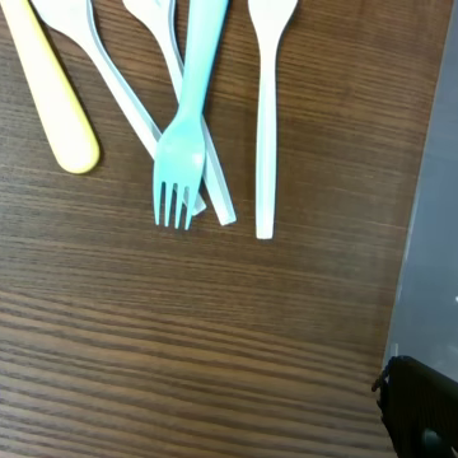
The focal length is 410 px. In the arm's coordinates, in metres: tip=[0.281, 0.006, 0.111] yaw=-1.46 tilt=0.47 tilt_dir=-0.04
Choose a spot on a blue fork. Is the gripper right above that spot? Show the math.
Blue fork: pixel (182, 144)
Where the gripper would land: (172, 294)
Gap right in the picture: about 0.004 m
Gap up in the picture: about 0.077 m
Picture right, in the arm's axes = (cos(yaw), sin(yaw)) = (cos(-1.46), sin(-1.46)) = (0.111, -0.994)
Picture up, in the arm's axes = (-sin(yaw), cos(yaw)) = (0.994, 0.111)
Move = gap right * picture right + gap up * picture up = 0.004 * (0.111, -0.994) + 0.077 * (0.994, 0.111) = (0.077, 0.005) m
Goal = tip + move = (0.281, 0.006) + (0.077, 0.005) = (0.358, 0.011) m
Length of the move = sqrt(0.077^2 + 0.005^2) = 0.077 m
Lined up (within 0.02 m)? 0.077 >= 0.02, so no
